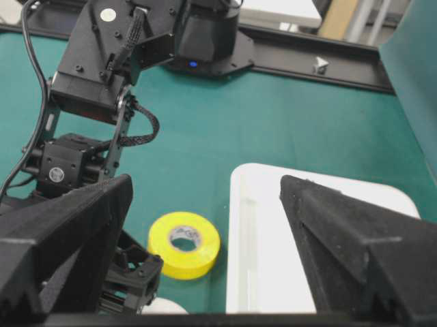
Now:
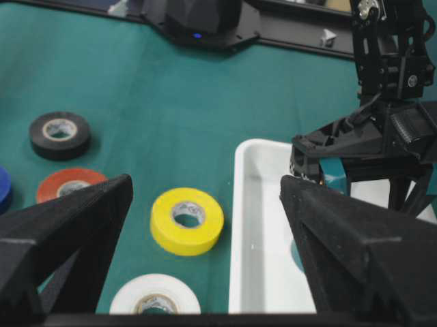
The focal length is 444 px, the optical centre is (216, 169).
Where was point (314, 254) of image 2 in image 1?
on the gripper
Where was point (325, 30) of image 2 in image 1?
[317, 58]
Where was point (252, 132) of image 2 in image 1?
[248, 157]
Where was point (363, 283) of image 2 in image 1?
on the gripper
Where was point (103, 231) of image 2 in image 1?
on the gripper
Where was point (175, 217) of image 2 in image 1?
[172, 241]
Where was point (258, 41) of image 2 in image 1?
[252, 69]
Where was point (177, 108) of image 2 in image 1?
[174, 134]
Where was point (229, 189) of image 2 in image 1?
[225, 212]
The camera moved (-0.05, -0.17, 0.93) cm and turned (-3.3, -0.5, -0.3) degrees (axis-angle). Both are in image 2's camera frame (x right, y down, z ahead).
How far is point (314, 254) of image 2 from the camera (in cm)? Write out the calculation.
Match in image 1: it moves with the camera, so can't triangulate
Estimated depth ≈ 12.7 cm
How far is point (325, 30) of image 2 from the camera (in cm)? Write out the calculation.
Match in image 1: (317, 58)
Lens distortion: small
With the camera's turn undone = (317, 58) rotated by (3.3, 0.5, 0.3) degrees = (323, 31)
Parallax in x = 323 - 325 = -2 px, too small to triangulate
Estimated depth ≈ 79.4 cm
